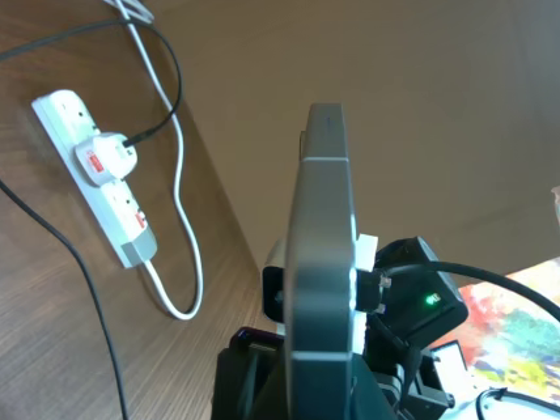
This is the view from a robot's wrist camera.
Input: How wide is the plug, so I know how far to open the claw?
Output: About 5.3 cm
